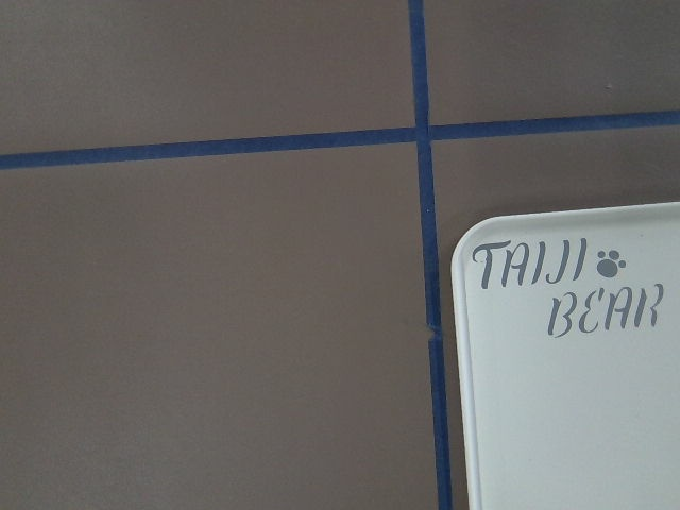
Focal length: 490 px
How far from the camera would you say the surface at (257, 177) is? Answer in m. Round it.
The distance between the lens and the surface at (257, 177) is 0.34 m.
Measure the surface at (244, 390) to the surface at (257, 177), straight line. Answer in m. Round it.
A straight line from the surface at (244, 390) to the surface at (257, 177) would be 0.15 m long.
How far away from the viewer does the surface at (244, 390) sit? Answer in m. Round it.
From the lens, the surface at (244, 390) is about 0.34 m away.
